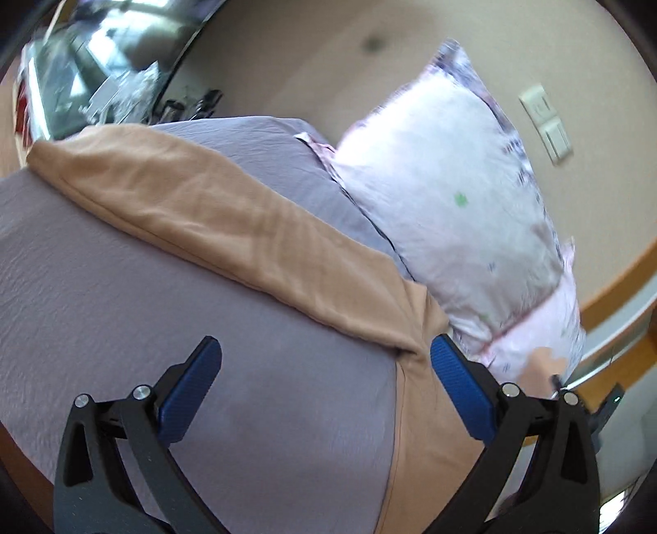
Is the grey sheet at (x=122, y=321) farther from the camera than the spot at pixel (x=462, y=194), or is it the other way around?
spot at pixel (x=462, y=194)

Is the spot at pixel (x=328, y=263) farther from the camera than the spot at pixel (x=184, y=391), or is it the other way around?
spot at pixel (x=328, y=263)

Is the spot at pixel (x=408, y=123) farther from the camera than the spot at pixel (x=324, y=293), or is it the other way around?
spot at pixel (x=408, y=123)

